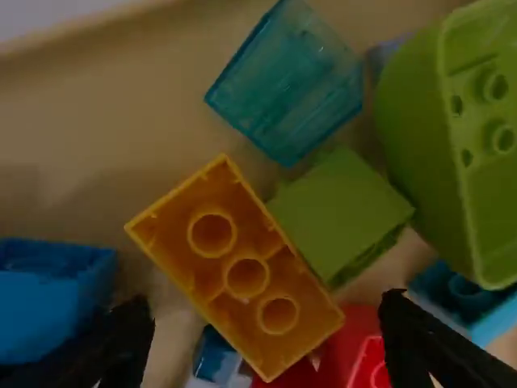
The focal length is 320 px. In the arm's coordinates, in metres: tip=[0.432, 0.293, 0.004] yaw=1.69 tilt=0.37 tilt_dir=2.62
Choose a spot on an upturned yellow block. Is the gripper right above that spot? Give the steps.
Upturned yellow block: at (230, 278)
Going straight down, the gripper lands at: (266, 310)
Error right in the image ~ -0.010 m
Error up in the image ~ 0.011 m
Image right, in the arm's axes = (cos(yaw), sin(yaw)) = (cos(1.69), sin(1.69)) = (-0.119, 0.993)
Image up, in the arm's axes = (-sin(yaw), cos(yaw)) = (-0.993, -0.119)
Move = error right * image right + error up * image up = -0.010 * (-0.119, 0.993) + 0.011 * (-0.993, -0.119) = (-0.010, -0.011) m
New position = tip + move = (0.432, 0.293) + (-0.010, -0.011) = (0.422, 0.282) m
Distance to move = sqrt((-0.010)**2 + (-0.011)**2) = 0.015 m
Lined up (within 0.02 m)? 0.015 < 0.02, so yes
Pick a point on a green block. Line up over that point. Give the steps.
Green block: at (343, 214)
Going straight down, the gripper lands at: (266, 310)
Error right in the image ~ 0.023 m
Error up in the image ~ 0.030 m
Image right, in the arm's axes = (cos(yaw), sin(yaw)) = (cos(1.69), sin(1.69)) = (-0.119, 0.993)
Image up, in the arm's axes = (-sin(yaw), cos(yaw)) = (-0.993, -0.119)
Move = error right * image right + error up * image up = 0.023 * (-0.119, 0.993) + 0.030 * (-0.993, -0.119) = (-0.033, 0.019) m
New position = tip + move = (0.432, 0.293) + (-0.033, 0.019) = (0.399, 0.312) m
Distance to move = sqrt((-0.033)**2 + 0.019**2) = 0.038 m
Lined up to begin with (within 0.02 m)? 0.038 >= 0.02, so no
